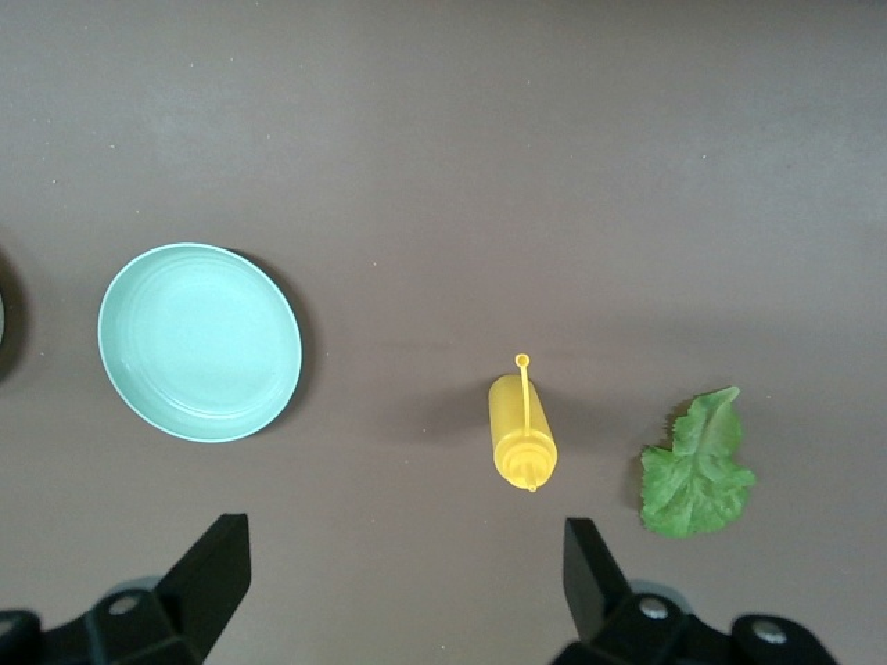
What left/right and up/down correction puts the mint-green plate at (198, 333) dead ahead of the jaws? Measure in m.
left: 0.232m, then up: 0.018m
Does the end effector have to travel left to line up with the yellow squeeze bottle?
no
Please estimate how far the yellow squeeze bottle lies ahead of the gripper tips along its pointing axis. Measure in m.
0.221m
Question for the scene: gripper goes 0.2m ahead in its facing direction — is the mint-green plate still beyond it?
yes
